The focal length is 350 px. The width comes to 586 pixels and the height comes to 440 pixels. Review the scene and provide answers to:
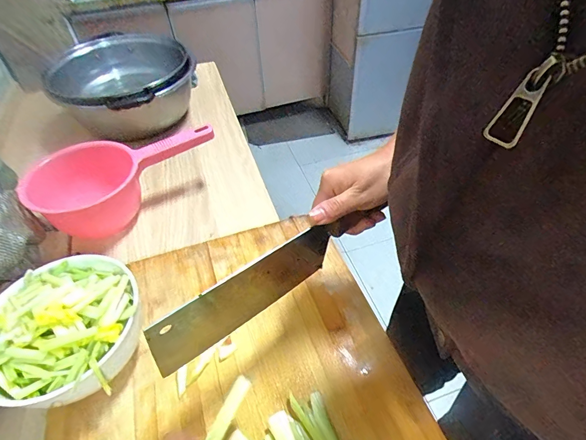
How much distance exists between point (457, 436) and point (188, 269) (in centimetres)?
42.1

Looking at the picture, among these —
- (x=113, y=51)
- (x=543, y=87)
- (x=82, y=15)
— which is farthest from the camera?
(x=82, y=15)

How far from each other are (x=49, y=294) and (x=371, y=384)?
33.3cm

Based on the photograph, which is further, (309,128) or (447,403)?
(309,128)

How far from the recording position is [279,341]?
406mm

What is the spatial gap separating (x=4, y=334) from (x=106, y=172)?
337 millimetres

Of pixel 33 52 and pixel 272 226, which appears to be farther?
pixel 33 52

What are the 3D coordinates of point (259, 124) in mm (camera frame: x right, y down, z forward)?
(-183, -524, 1927)

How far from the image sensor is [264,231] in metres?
0.519

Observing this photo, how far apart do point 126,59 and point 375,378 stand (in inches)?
31.86

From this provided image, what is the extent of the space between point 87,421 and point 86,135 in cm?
58.2

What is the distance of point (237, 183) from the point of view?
0.725 metres

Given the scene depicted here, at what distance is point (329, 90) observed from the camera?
6.592ft

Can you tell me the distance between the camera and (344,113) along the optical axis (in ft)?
6.785

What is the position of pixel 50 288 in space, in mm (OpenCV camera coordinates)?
(-235, 66, 341)

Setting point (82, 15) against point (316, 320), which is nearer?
point (316, 320)

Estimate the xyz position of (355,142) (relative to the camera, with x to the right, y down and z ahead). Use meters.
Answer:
(0.328, -0.402, 1.834)

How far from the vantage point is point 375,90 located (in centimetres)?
167.9

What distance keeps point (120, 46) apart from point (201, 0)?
88.8 centimetres

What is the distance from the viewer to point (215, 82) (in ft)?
2.843

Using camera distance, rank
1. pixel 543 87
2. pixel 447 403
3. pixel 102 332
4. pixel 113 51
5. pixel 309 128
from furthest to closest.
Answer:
pixel 309 128 → pixel 113 51 → pixel 447 403 → pixel 102 332 → pixel 543 87

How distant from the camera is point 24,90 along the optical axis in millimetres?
628

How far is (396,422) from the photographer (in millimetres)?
345
